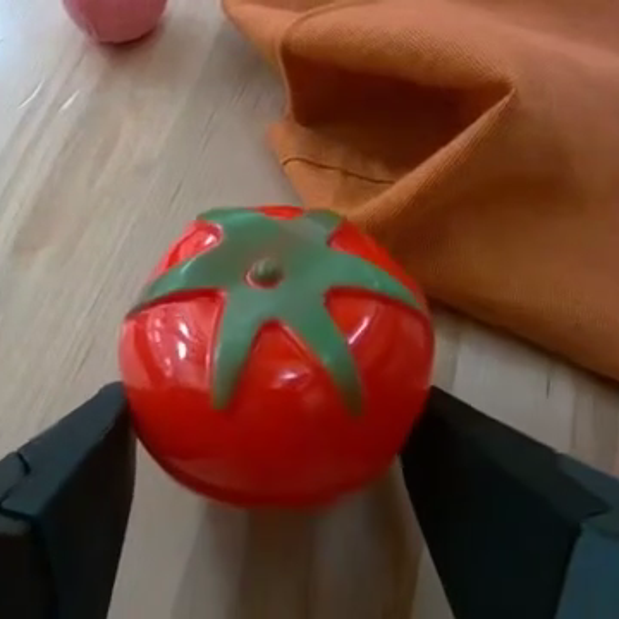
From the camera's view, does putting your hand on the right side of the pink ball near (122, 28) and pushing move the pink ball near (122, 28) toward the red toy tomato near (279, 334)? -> No.
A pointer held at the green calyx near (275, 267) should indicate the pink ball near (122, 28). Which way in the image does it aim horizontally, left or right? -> Left.
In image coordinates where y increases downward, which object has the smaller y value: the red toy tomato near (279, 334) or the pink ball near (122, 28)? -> The pink ball.
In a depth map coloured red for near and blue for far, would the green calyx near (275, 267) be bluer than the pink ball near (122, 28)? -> No.
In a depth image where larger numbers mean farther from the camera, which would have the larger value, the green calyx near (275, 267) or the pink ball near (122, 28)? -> The pink ball.
